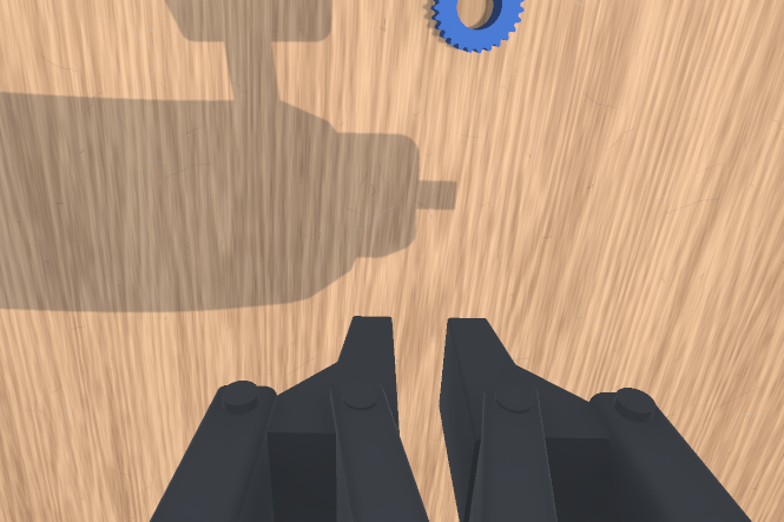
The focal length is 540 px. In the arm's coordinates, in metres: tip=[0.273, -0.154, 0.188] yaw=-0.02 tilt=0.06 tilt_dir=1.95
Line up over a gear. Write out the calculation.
Gear: pixel (501, 4)
Going straight down, the gripper lands at: (397, 183)
Offset right in the picture ≈ 0.028 m
Offset up in the picture ≈ 0.060 m
Picture right, in the arm's axes = (cos(yaw), sin(yaw)) = (cos(-0.02), sin(-0.02)) = (1.000, -0.020)
Picture up, in the arm's axes = (-sin(yaw), cos(yaw)) = (0.020, 1.000)
Move = offset right * picture right + offset up * picture up = 0.028 * (1.000, -0.020) + 0.060 * (0.020, 1.000) = (0.029, 0.059) m
New position = tip + move = (0.273, -0.154) + (0.029, 0.059) = (0.302, -0.095) m
Distance to move = sqrt(0.029^2 + 0.059^2) = 0.066 m
Lined up to begin with (within 0.02 m)? 0.066 >= 0.02, so no
